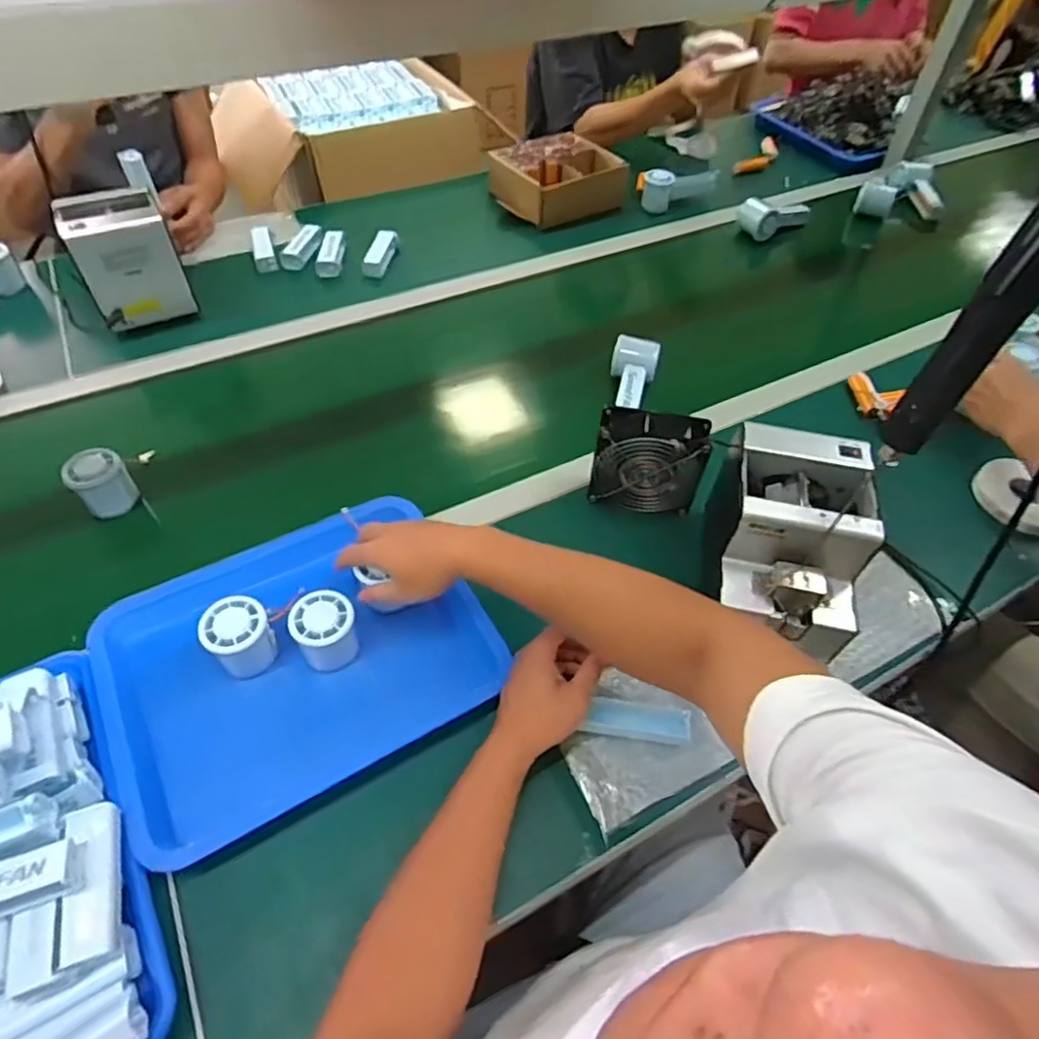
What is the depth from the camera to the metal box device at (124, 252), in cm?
92.4
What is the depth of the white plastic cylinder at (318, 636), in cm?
60.9
